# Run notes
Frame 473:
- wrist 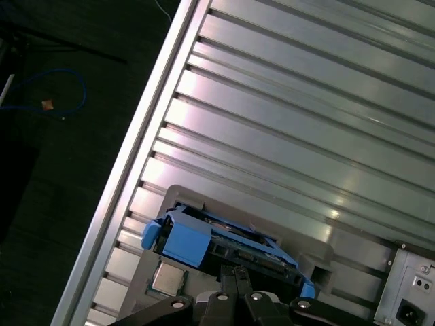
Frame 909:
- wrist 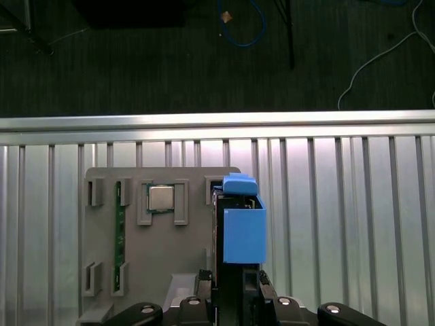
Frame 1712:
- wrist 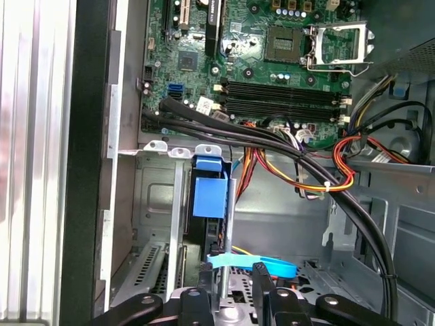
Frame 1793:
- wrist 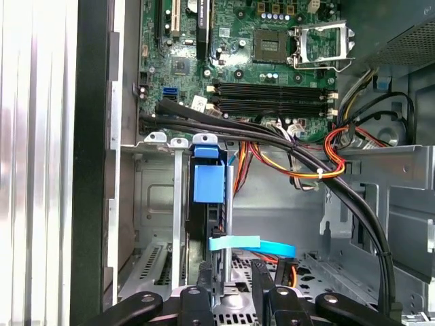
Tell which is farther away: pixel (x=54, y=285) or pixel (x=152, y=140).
pixel (x=54, y=285)
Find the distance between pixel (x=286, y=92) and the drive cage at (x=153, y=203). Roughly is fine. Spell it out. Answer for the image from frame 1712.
twenty-one centimetres
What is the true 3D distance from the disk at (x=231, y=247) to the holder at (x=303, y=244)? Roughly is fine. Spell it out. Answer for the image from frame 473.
eighteen centimetres
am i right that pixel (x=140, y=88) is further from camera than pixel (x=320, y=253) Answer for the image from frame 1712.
no
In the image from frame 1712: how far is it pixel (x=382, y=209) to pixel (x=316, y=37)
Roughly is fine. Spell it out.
twenty centimetres
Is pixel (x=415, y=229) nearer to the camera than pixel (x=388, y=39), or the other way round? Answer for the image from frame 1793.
pixel (x=415, y=229)
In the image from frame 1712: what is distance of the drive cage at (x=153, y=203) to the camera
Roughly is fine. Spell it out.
thirty-three centimetres
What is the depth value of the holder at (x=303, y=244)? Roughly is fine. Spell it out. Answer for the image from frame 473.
thirty-three centimetres
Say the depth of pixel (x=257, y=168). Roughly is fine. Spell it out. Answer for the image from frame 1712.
thirty-four centimetres
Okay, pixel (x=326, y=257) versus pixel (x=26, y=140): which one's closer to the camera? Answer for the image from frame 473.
pixel (x=326, y=257)
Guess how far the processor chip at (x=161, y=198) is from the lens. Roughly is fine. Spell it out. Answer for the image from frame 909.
thirty-five centimetres
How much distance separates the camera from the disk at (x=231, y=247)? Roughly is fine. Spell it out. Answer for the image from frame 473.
eighteen centimetres
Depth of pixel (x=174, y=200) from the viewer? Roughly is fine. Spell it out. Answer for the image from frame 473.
thirty-two centimetres
